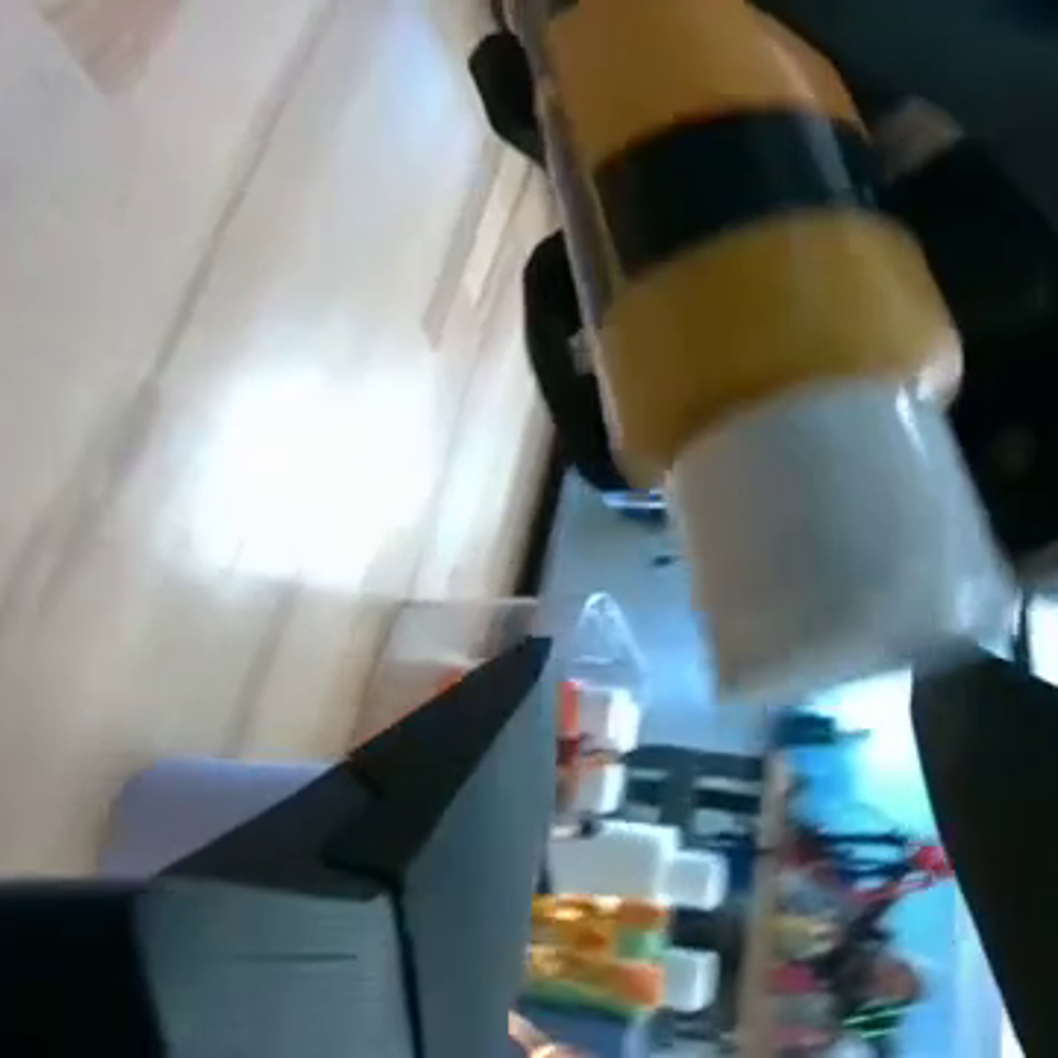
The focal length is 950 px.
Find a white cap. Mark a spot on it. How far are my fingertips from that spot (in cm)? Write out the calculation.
Where the fingertips would meet: pixel (760, 684), depth: about 10.9 cm
White cap: pixel (853, 577), depth: about 7.7 cm
Forward = object depth - fingertip depth = 7.7 - 10.9 = -3.2 cm
Right of the fingertips: about 0.5 cm
Down from the fingertips: about -1.4 cm
Straight-line distance = sqrt(forward^2 + right^2 + down^2) = sqrt((-3.2)^2 + 0.5^2 + (-1.4)^2) = 3.5 cm
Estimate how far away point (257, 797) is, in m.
0.31
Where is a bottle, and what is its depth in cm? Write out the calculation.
Pixel: (753, 283)
Edge pixels: (597, 363), (934, 282)
Size in pixels = sqrt((934 - 597)^2 + (363 - 282)^2) = 347 px
Physical size: about 3.2 cm
Distance = focal length * physical size / size in pixels = 950 * 3.2 / 347 = 8.8 cm
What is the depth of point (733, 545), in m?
0.08
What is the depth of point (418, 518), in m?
0.51
